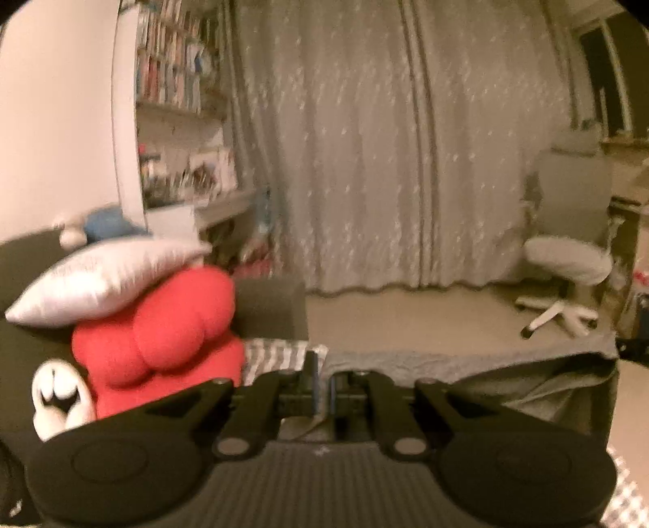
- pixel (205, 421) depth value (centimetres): 6.9
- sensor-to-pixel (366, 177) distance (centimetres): 174.5
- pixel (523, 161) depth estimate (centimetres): 154.8
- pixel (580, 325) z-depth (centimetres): 108.5
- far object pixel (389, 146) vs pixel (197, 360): pixel (389, 146)
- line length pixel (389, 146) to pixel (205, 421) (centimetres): 187.5
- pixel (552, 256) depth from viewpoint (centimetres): 108.1
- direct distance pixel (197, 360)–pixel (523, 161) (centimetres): 210.0
